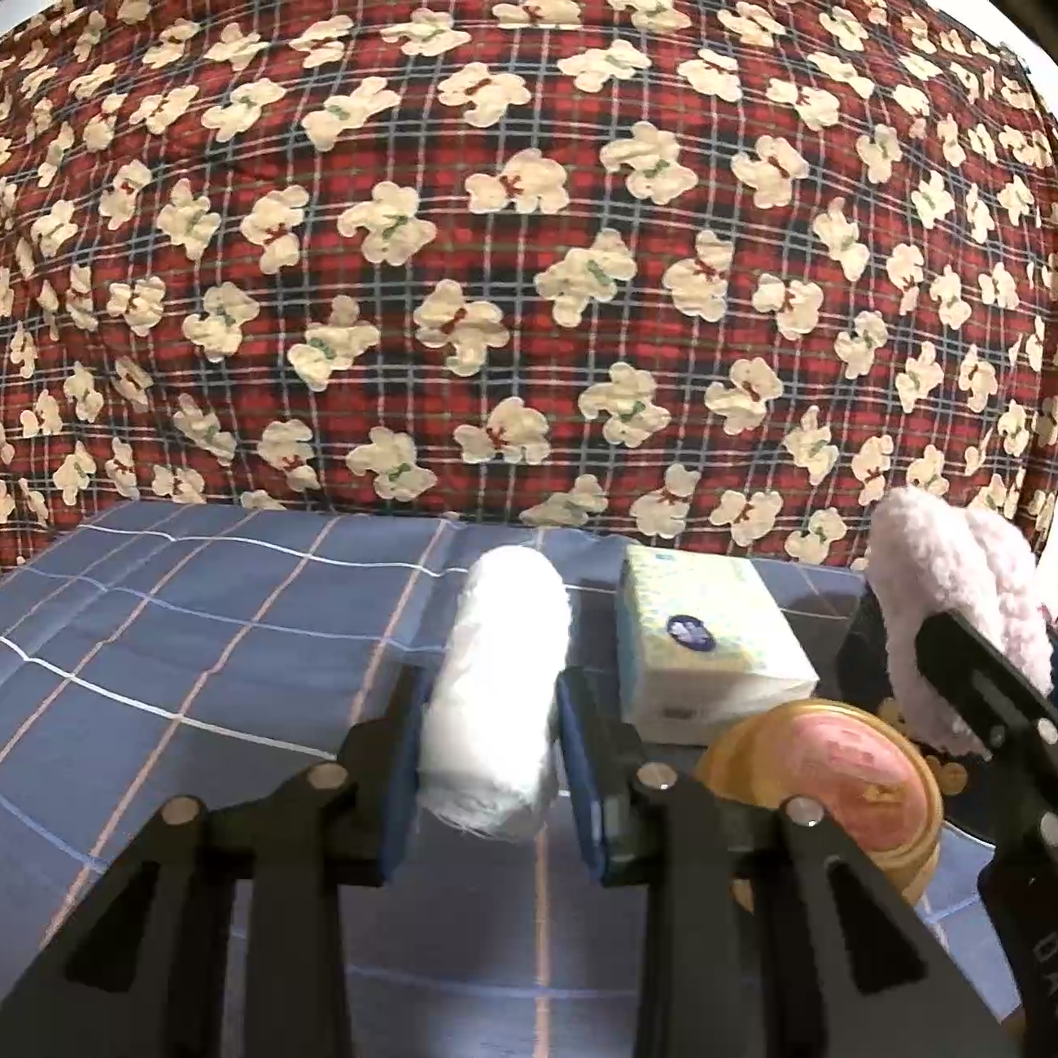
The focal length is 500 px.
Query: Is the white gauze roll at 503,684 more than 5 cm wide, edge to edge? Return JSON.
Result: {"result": false}
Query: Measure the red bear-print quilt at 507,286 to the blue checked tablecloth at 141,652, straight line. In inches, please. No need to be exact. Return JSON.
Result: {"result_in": 14}
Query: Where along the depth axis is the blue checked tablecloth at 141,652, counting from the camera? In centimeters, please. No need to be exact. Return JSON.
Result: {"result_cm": 24}
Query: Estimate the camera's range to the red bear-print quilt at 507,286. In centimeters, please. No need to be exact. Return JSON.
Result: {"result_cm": 34}
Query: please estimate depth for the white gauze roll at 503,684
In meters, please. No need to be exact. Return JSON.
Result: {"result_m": 0.11}
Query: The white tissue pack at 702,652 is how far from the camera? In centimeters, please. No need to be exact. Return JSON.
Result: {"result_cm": 21}
